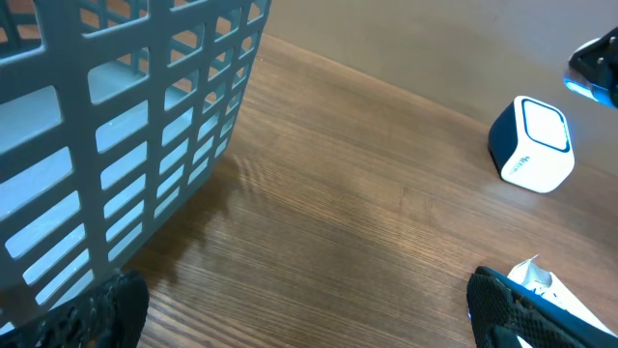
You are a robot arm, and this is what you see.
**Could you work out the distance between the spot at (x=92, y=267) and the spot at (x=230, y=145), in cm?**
20.1

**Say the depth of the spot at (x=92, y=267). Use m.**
0.156

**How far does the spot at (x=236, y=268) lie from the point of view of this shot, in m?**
0.243

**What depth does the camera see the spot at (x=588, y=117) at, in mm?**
543

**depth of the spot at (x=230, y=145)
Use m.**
0.340

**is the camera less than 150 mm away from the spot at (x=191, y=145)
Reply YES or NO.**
NO

